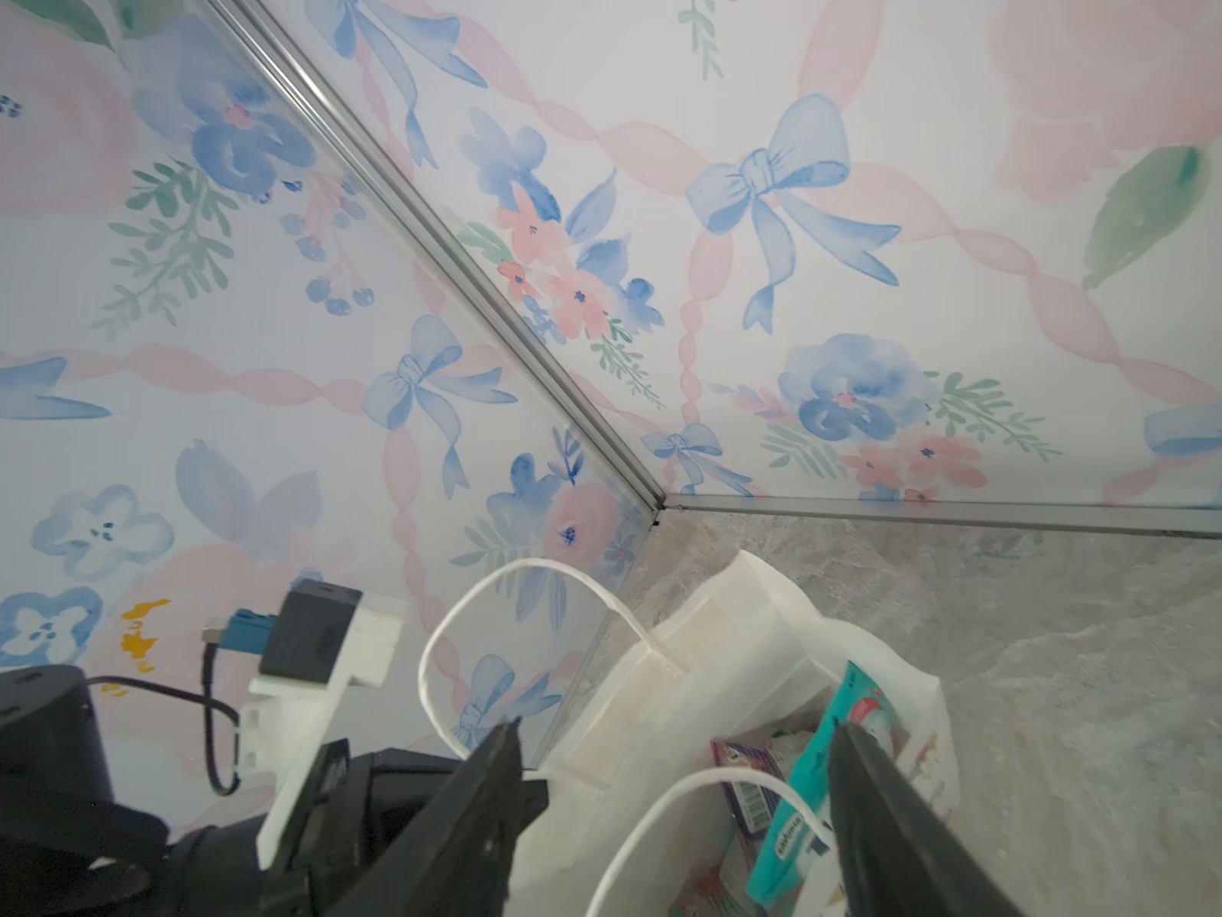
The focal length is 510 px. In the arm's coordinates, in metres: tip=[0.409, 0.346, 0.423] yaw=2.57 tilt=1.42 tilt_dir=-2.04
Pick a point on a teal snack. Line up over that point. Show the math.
Teal snack: pixel (807, 794)
Where the gripper would land: below the image
Gap right in the image ≈ -0.057 m
Gap up in the image ≈ 0.082 m
Image right, in the arm's axes = (cos(yaw), sin(yaw)) = (cos(2.57), sin(2.57)) = (-0.841, 0.541)
Image up, in the arm's axes = (-sin(yaw), cos(yaw)) = (-0.541, -0.841)
Move = gap right × image right + gap up × image up = -0.057 × (-0.841, 0.541) + 0.082 × (-0.541, -0.841) = (0.004, -0.100) m
Target = tip + move = (0.409, 0.346) + (0.004, -0.100) = (0.413, 0.246) m
Distance to move = √(0.004² + (-0.100)²) = 0.100 m
Lined up before moving (within 0.02 m)? 0.100 ≥ 0.02, so no
